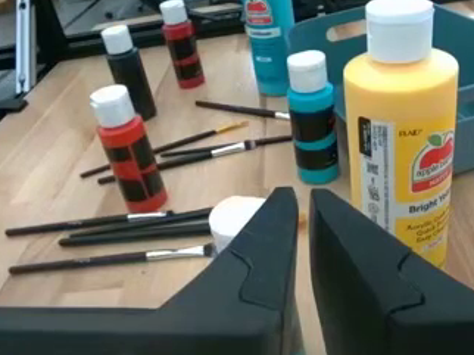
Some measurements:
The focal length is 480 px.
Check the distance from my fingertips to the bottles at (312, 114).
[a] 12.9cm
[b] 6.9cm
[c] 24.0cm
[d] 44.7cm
c

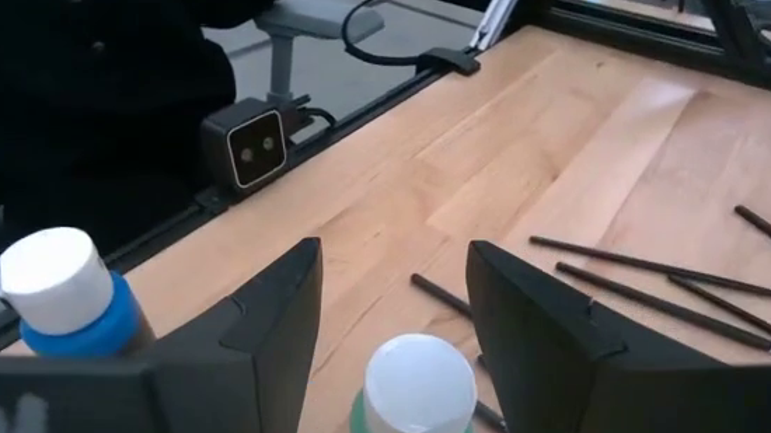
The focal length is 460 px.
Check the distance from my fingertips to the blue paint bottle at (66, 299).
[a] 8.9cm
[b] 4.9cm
a

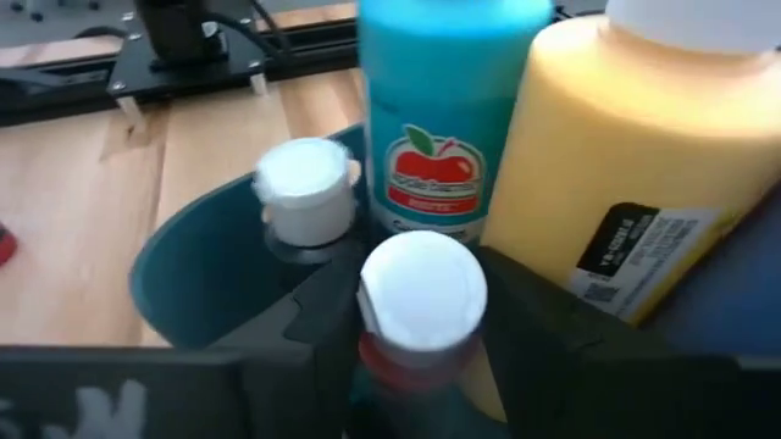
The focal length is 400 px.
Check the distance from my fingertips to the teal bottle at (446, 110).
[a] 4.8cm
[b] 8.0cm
a

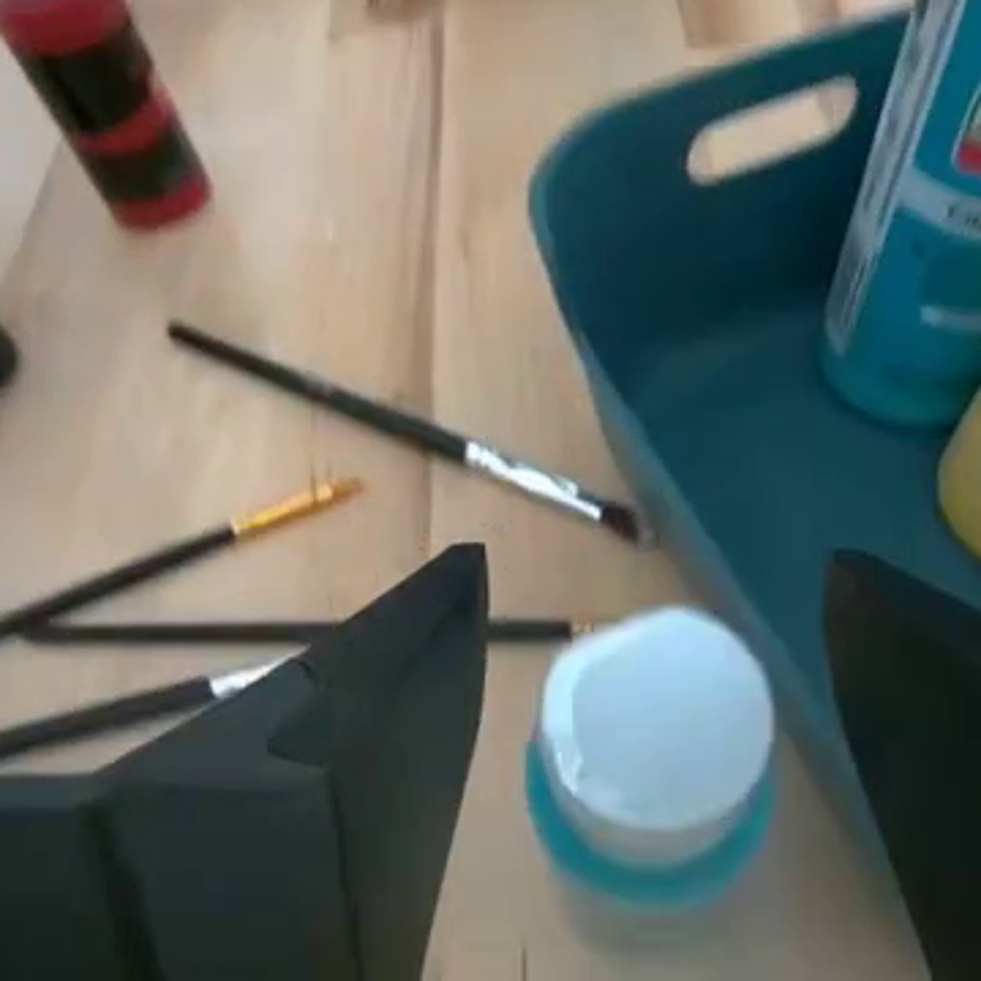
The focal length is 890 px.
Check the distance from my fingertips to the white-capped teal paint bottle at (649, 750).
1.5cm

